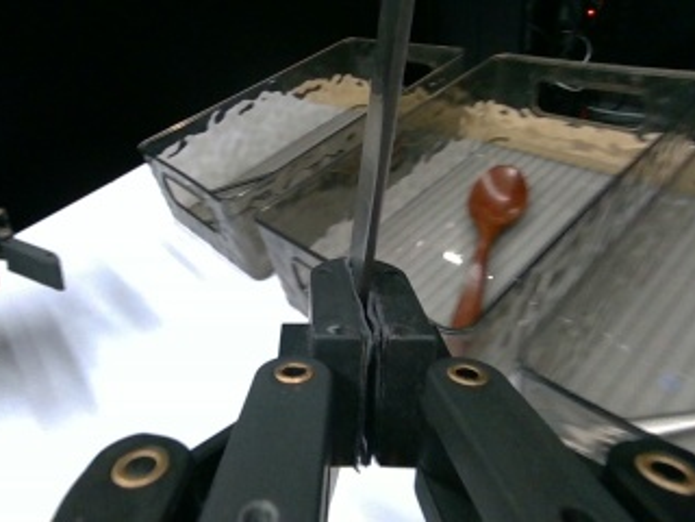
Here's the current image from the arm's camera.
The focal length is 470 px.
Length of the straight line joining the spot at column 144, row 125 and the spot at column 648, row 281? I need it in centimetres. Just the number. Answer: 79.8
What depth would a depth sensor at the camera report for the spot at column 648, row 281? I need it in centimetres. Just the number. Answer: 29.2
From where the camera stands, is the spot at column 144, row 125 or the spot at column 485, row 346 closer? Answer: spot at column 485, row 346
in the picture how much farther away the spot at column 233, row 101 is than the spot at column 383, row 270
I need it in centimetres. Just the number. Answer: 34.2
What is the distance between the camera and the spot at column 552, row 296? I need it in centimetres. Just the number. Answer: 25.3
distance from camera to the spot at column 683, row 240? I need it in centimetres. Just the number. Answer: 31.1
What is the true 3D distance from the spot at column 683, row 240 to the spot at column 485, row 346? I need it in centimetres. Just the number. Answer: 18.1
